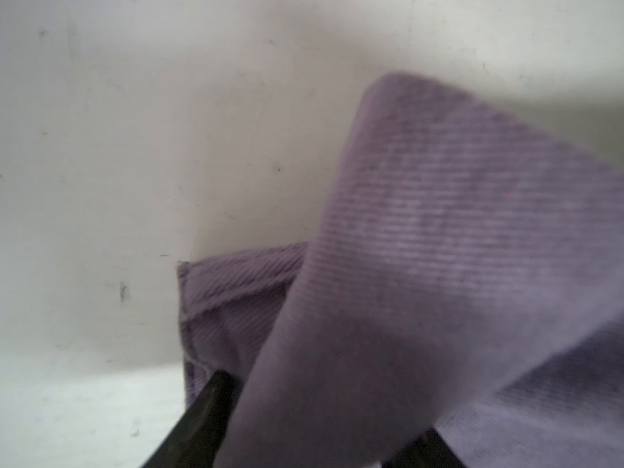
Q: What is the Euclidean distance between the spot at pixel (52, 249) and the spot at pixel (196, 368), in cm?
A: 6.4 centimetres
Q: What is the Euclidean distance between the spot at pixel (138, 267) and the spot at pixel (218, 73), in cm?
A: 7.2 centimetres
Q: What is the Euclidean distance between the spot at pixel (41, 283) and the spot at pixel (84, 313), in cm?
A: 1.7 centimetres
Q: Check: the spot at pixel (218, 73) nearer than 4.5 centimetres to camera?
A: No
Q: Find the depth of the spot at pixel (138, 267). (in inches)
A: 3.8 inches
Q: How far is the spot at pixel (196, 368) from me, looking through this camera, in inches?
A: 3.9 inches
